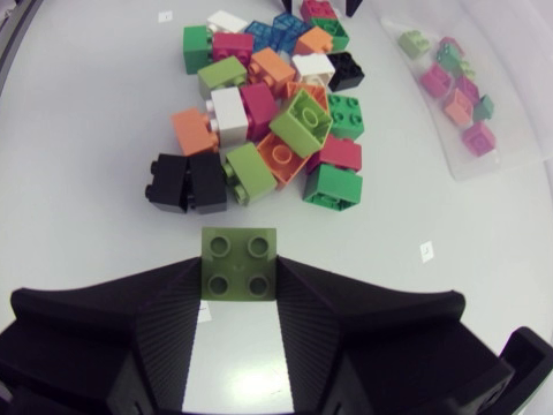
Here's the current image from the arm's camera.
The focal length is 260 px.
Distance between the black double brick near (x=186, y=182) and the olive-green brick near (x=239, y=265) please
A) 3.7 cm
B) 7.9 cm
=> B
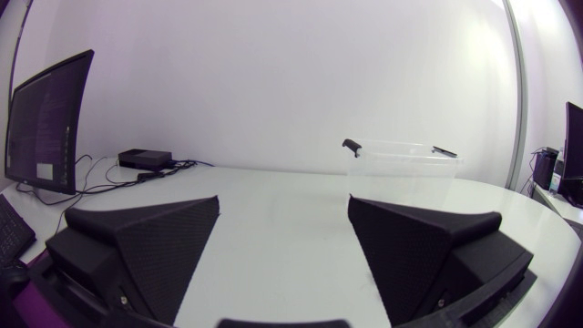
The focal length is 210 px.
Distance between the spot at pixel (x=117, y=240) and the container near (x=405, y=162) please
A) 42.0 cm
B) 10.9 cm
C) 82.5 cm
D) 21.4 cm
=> A
